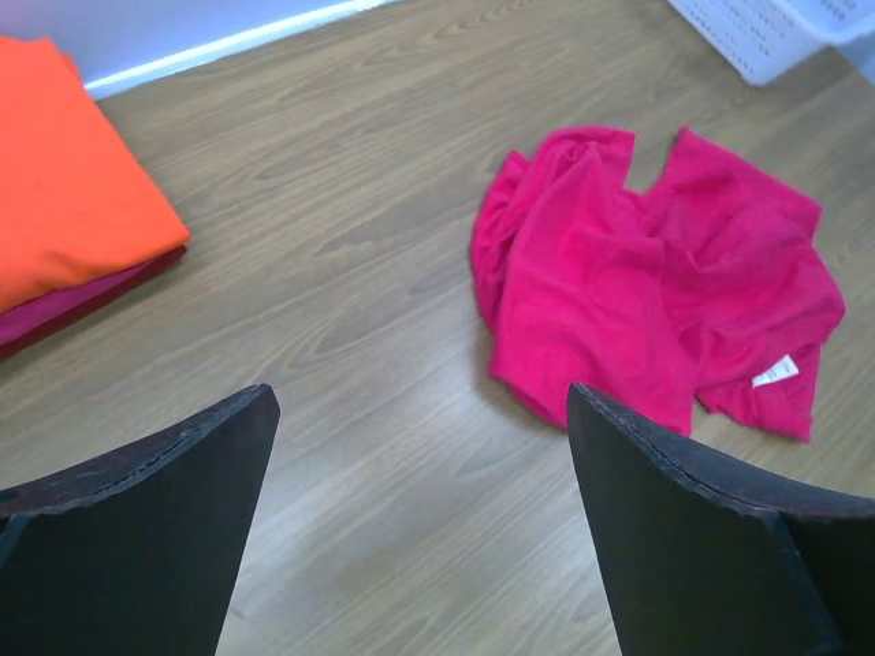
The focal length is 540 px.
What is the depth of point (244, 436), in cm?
12.6
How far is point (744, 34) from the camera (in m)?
0.61
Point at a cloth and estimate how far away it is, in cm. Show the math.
Position in the image: (661, 297)
Opposite edges: (473, 269), (838, 290)
Span in pixels = sqrt((838 - 473)**2 + (290 - 269)**2) = 366 px
Physical span ~ 34.8 cm
Depth = focal length * physical span / span in pixels = 540 * 34.8 / 366 = 51.3 cm
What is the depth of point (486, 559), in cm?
39.9
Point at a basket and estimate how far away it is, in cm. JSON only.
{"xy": [763, 34], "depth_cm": 59.5}
